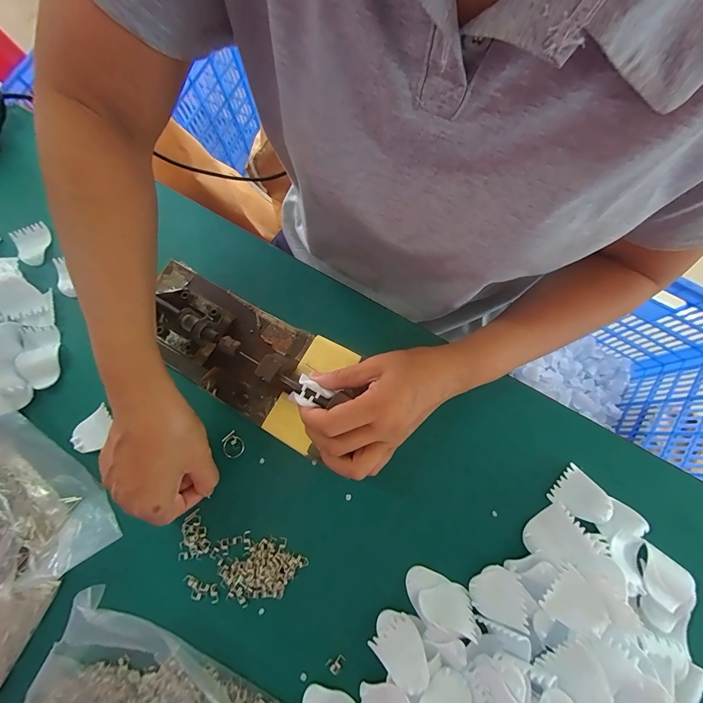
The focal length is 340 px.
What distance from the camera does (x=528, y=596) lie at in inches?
10.43

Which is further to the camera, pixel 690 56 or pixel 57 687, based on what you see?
pixel 57 687

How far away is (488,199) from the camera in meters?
0.209

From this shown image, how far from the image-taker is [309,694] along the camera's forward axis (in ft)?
0.923

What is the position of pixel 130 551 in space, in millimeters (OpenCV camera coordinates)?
(-197, 179, 301)

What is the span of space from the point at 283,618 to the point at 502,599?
0.614ft

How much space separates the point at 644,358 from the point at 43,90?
48.58 inches

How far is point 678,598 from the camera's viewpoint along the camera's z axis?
0.275 metres

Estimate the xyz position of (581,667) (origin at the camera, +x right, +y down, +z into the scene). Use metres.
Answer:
(0.172, 0.236, 0.252)

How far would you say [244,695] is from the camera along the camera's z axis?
279 mm

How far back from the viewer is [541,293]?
0.320m

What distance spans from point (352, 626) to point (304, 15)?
16.86 inches

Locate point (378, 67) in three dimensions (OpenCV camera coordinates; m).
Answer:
(0.014, -0.146, 0.174)

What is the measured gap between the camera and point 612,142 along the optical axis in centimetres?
16.7

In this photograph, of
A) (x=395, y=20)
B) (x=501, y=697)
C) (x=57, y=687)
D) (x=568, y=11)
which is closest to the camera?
(x=568, y=11)

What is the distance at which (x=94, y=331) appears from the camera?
0.242 m

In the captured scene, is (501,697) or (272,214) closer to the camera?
(501,697)

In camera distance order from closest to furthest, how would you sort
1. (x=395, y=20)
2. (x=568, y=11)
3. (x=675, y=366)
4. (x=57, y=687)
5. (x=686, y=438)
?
1. (x=568, y=11)
2. (x=395, y=20)
3. (x=57, y=687)
4. (x=686, y=438)
5. (x=675, y=366)

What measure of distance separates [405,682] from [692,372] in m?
0.945

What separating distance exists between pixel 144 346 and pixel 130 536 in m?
0.185

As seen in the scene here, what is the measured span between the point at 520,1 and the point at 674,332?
970mm

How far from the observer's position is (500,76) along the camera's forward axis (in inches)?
6.32

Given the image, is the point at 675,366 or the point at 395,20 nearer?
the point at 395,20
